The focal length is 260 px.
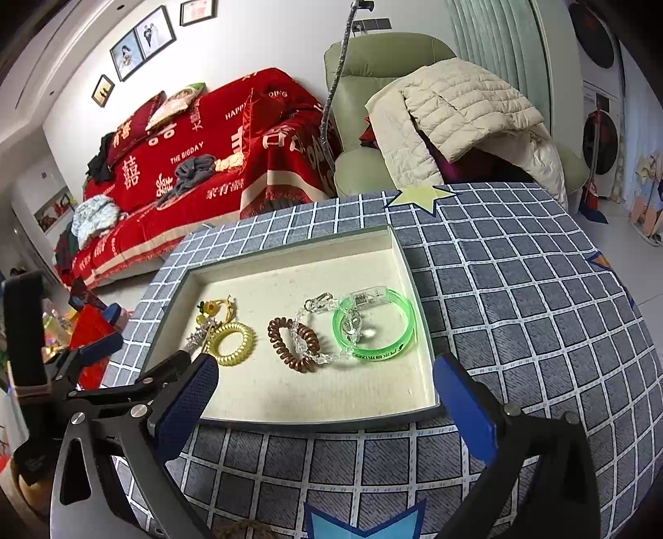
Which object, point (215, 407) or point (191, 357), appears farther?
point (191, 357)

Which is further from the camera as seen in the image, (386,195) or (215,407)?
(386,195)

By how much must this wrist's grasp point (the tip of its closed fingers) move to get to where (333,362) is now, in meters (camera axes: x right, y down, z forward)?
(0.007, 0.033, 0.086)

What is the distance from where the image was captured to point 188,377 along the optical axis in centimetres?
8.5

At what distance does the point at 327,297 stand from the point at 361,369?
0.307ft

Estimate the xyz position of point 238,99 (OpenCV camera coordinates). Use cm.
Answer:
(-51.6, -110.6, 118.1)

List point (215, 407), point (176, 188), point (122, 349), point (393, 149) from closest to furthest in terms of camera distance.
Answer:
point (215, 407), point (122, 349), point (393, 149), point (176, 188)

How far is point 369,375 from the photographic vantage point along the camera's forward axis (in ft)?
0.652

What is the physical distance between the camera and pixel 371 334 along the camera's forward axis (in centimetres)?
22.7

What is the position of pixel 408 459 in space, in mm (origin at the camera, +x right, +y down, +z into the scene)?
(60, 125, 143)

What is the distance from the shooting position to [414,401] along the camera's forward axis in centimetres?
17.4

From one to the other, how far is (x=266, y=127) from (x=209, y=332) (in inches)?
40.82

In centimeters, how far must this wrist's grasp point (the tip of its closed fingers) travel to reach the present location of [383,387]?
8.9

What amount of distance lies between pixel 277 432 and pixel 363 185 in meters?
0.575

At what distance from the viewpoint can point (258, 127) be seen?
94.0 centimetres

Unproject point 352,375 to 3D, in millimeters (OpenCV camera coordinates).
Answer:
(23, 77, 203)

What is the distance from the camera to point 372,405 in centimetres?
18.1

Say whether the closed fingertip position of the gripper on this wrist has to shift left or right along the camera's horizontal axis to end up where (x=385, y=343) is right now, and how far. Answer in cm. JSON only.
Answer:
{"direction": "right", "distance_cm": 5.3}

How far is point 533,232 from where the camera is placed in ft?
0.842

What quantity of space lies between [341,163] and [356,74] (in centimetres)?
62.5

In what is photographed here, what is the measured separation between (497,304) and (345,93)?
1.129 meters

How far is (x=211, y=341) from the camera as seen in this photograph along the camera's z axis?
256mm

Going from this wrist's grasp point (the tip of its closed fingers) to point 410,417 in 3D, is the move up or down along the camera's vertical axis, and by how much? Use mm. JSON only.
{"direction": "down", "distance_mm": 52}

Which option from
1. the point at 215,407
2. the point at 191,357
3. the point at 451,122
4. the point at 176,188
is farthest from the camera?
the point at 176,188

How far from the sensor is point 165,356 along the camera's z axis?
257 mm

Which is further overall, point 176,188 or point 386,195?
point 176,188

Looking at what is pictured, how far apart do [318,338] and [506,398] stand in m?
0.171
